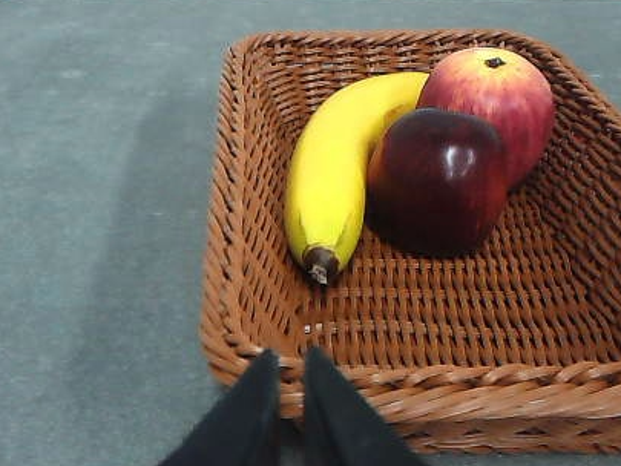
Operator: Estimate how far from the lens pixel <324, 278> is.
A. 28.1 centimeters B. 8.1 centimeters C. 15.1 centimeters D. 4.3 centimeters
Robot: A
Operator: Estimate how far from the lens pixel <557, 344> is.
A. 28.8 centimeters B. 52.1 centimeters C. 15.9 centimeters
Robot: A
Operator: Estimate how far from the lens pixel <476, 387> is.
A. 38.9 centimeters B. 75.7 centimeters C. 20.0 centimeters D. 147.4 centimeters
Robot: C
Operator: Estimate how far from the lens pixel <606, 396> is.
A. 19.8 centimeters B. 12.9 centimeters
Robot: A
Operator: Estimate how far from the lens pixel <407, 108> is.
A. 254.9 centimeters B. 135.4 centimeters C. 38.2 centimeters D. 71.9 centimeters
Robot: C
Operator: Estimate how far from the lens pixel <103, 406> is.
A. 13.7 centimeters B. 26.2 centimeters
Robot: B
